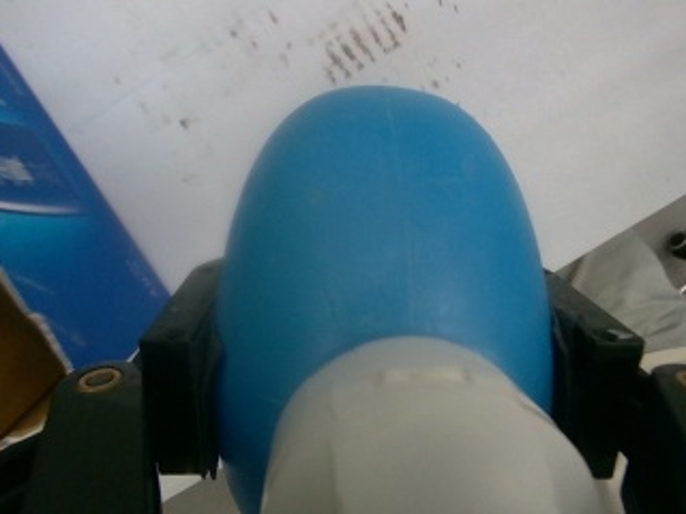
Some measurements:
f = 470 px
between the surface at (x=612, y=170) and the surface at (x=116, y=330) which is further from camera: the surface at (x=612, y=170)
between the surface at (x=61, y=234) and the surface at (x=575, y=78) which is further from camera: the surface at (x=575, y=78)
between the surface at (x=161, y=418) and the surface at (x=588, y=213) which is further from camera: the surface at (x=588, y=213)
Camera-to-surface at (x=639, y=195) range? roughly 0.395 meters
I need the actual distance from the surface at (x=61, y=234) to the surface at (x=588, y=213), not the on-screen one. roughly 0.390 meters
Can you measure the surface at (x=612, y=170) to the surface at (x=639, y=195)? roughly 0.033 meters
